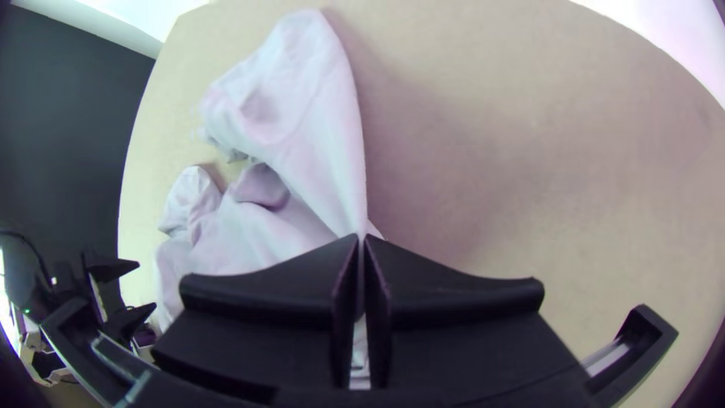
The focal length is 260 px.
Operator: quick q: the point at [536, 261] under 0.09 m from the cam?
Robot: No.
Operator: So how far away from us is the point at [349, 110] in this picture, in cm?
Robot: 17.8 cm.
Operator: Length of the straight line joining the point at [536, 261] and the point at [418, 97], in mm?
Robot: 140 mm.
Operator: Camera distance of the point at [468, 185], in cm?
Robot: 15.7 cm.
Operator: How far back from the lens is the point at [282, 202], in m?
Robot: 0.191 m.
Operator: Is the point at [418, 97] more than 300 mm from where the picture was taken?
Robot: No.
